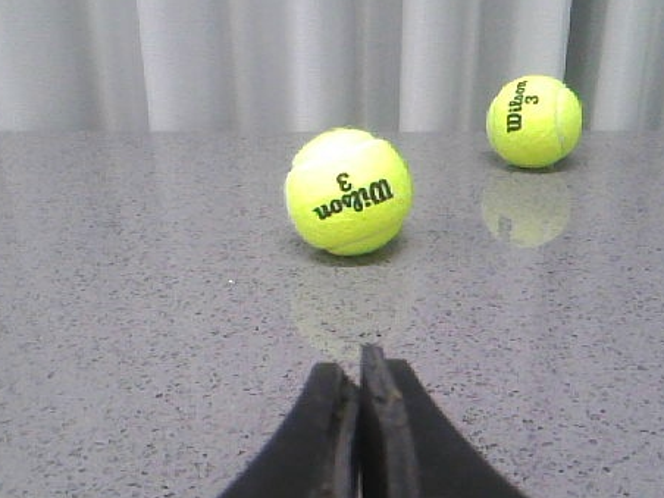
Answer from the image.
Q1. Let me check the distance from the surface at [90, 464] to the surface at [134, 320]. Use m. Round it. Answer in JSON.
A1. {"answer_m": 0.10}

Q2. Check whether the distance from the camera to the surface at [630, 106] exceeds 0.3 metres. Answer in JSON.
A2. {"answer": true}

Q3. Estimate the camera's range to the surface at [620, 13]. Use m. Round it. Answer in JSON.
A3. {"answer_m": 0.60}

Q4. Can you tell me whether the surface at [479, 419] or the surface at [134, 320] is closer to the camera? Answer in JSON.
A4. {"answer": "surface at [479, 419]"}

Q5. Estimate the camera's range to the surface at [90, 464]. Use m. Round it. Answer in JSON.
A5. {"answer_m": 0.24}

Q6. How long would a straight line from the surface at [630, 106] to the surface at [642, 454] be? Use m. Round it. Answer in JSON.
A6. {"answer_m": 0.47}

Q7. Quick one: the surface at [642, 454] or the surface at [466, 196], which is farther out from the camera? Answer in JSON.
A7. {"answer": "surface at [466, 196]"}

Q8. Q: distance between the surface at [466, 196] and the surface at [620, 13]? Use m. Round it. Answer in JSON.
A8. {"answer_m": 0.26}

